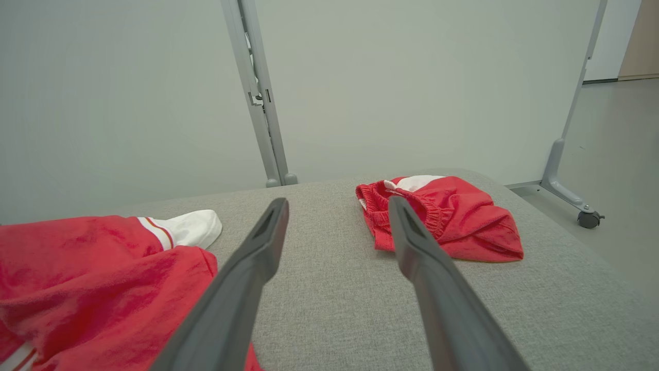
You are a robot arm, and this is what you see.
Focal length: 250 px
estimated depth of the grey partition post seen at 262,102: 692 mm.
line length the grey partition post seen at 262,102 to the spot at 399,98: 386 mm.
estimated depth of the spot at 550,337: 193 mm.
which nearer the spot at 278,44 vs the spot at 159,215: The spot at 159,215.
